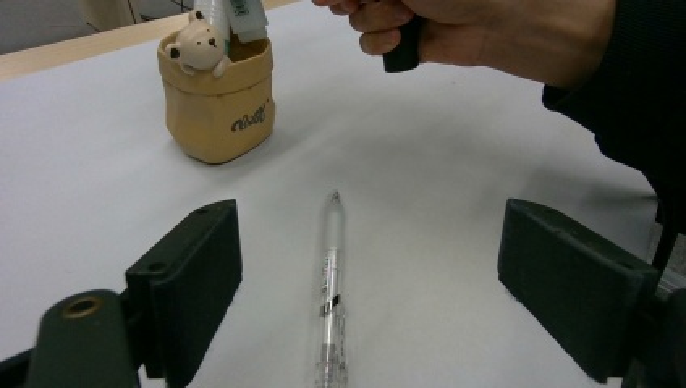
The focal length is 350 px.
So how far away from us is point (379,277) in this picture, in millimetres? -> around 219 millimetres
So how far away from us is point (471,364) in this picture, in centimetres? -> around 19 centimetres
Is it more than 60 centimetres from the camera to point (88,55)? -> no
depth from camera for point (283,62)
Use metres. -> around 0.39 metres
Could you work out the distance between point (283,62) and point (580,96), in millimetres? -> around 293 millimetres
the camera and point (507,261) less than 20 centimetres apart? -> yes
